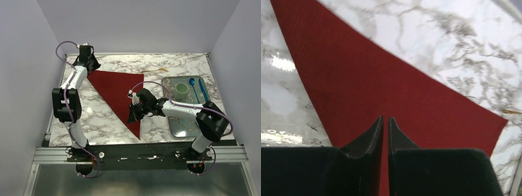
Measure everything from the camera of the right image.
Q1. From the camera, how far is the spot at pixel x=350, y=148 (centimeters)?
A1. 7.6 centimeters, roughly.

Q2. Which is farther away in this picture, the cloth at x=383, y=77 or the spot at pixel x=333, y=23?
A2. My answer is the cloth at x=383, y=77.

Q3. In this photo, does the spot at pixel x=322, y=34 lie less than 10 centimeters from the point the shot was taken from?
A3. no

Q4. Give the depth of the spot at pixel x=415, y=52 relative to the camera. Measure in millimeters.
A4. The depth is 251 millimeters.

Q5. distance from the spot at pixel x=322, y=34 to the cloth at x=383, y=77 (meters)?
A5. That's roughly 0.095 meters.

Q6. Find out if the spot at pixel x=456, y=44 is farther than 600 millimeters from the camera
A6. no

